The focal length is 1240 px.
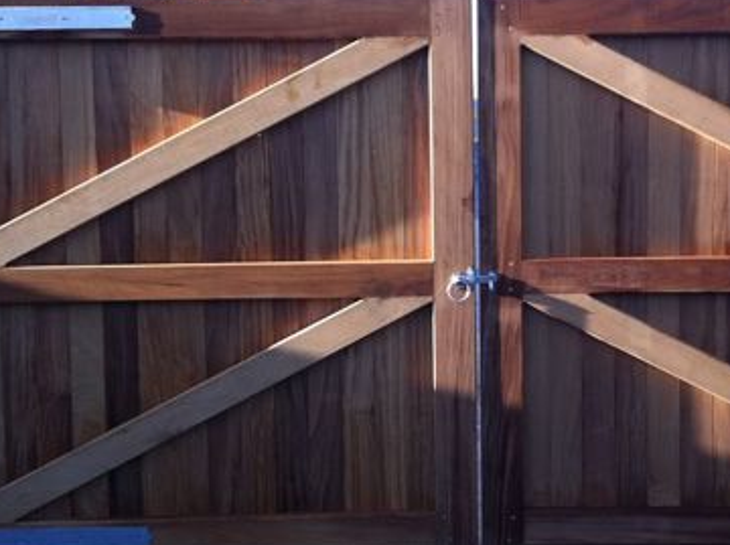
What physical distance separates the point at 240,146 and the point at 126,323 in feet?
2.62

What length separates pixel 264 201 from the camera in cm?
473

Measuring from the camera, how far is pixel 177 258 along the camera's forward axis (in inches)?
188

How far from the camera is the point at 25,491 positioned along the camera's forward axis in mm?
4883

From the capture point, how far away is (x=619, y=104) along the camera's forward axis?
4.58 metres

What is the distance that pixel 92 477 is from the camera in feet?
15.9

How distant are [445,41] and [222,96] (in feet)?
2.82

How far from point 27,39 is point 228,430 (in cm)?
165

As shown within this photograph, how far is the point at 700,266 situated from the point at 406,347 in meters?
1.15

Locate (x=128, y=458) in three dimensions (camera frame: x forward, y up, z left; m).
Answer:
(4.83, -0.71, 0.89)

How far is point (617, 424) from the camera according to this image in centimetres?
472

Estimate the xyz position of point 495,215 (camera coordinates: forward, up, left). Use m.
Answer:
(4.61, 0.21, -0.49)

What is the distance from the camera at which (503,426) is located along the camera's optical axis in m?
4.73

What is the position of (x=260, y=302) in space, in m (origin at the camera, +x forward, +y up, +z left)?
(4.75, -0.11, 0.39)

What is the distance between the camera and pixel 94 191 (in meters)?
4.70

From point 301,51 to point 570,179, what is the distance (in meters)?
1.11

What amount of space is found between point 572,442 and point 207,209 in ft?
5.40

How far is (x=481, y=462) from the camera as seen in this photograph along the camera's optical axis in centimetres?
474
